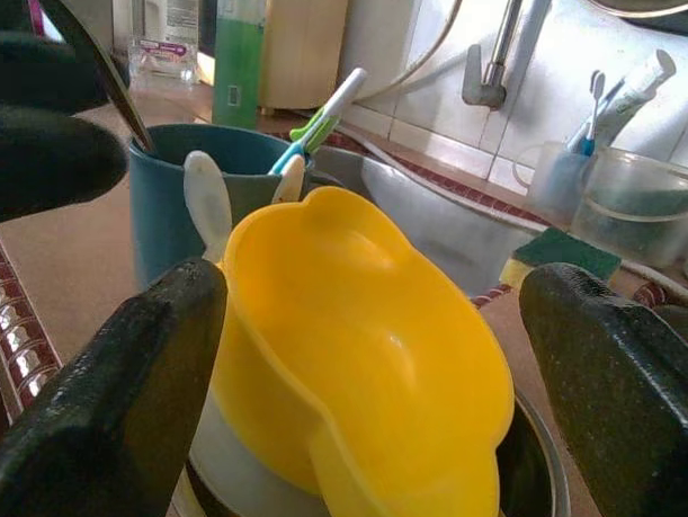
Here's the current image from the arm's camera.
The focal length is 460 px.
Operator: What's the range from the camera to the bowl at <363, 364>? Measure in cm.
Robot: Roughly 18.1 centimeters from the viewpoint.
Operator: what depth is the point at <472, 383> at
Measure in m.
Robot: Depth: 0.167 meters.
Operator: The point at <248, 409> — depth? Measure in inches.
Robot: Approximately 4.8 inches.
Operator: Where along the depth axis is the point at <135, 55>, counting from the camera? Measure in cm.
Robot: Looks like 78.9 centimeters.
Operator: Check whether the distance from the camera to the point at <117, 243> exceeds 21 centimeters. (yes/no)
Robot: yes
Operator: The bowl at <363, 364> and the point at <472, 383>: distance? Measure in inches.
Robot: I'd say 1.7 inches.
